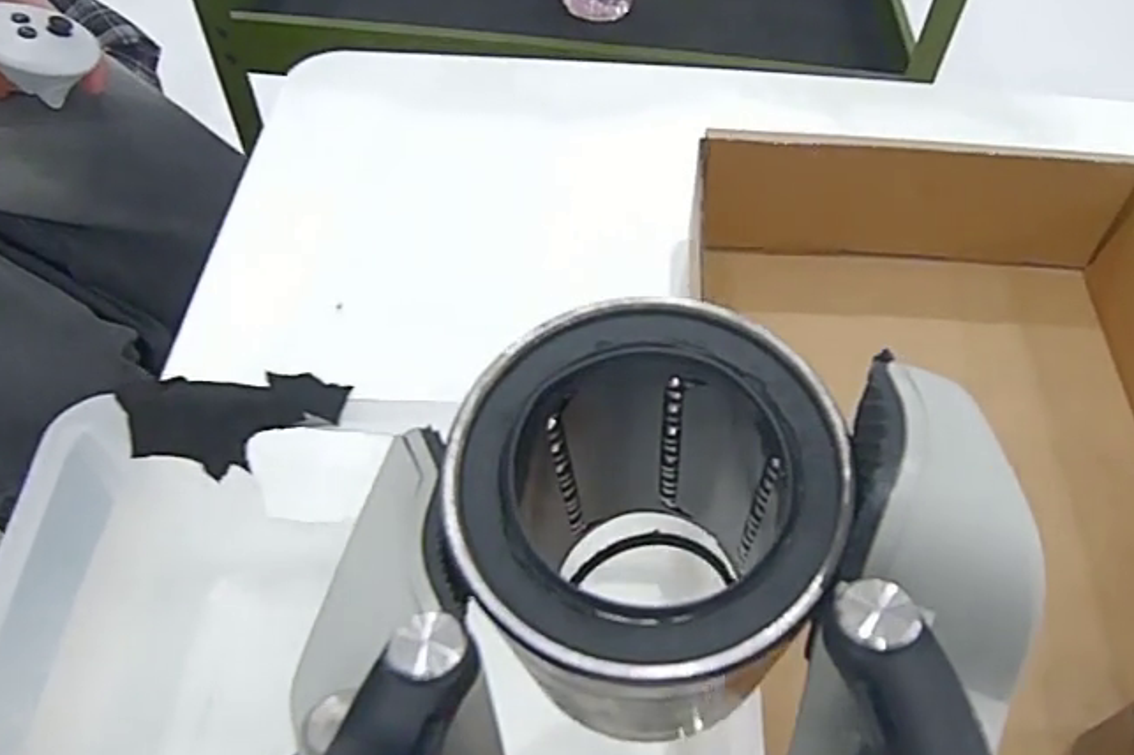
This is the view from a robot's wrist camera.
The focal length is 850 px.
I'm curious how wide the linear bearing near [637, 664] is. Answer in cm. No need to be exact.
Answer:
My estimate is 5 cm.
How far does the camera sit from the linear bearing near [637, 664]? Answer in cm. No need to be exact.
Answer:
10 cm, roughly.
